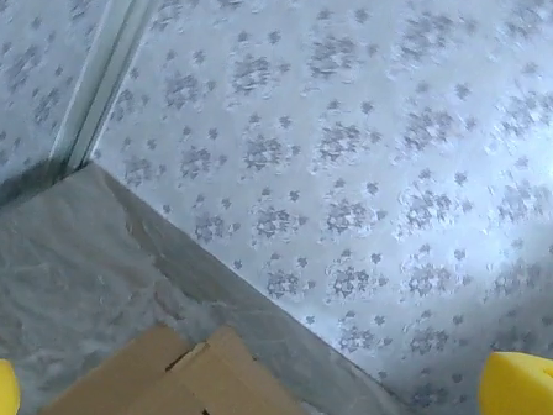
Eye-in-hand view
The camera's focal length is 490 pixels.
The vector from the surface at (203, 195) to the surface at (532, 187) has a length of thirty-five centimetres.
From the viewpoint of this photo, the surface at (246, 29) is forty-eight centimetres away.
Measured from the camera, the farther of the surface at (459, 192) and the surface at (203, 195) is the surface at (203, 195).
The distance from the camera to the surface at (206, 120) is fifty-four centimetres.
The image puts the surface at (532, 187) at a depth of forty-eight centimetres.
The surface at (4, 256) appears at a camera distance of forty-six centimetres.
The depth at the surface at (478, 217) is fifty-one centimetres.
